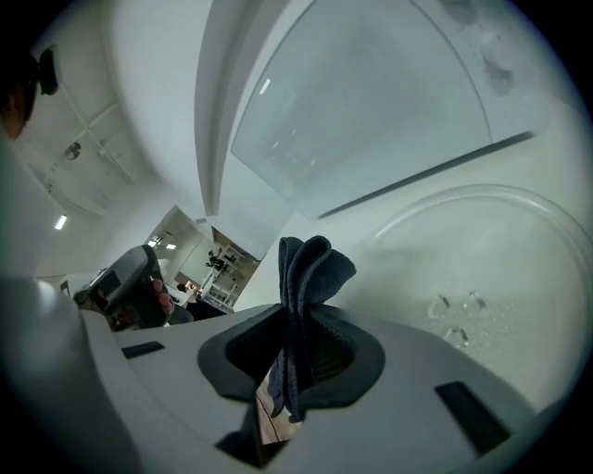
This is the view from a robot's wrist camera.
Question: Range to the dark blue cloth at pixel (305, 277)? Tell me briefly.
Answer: The camera sees the dark blue cloth at pixel (305, 277) at a depth of 9.2 cm.

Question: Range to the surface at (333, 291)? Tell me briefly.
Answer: The camera sees the surface at (333, 291) at a depth of 11.3 cm.

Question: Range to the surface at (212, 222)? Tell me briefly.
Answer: The camera sees the surface at (212, 222) at a depth of 273.7 cm.

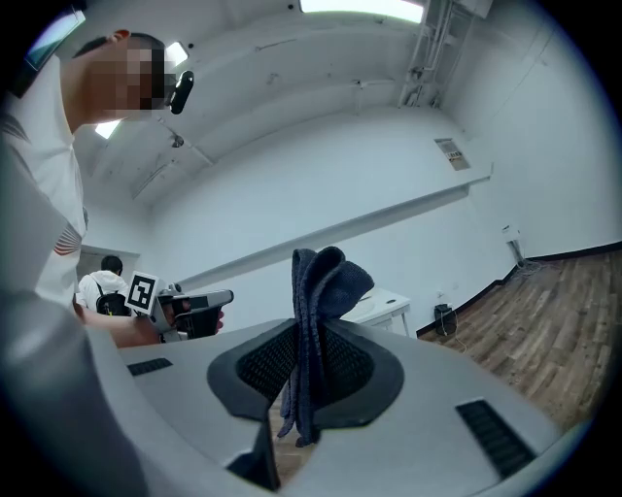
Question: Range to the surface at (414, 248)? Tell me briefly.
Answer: The camera sees the surface at (414, 248) at a depth of 145.2 cm.

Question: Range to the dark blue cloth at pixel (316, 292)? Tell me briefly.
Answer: The camera sees the dark blue cloth at pixel (316, 292) at a depth of 9.8 cm.

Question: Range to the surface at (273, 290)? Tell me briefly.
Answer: The camera sees the surface at (273, 290) at a depth of 159.4 cm.

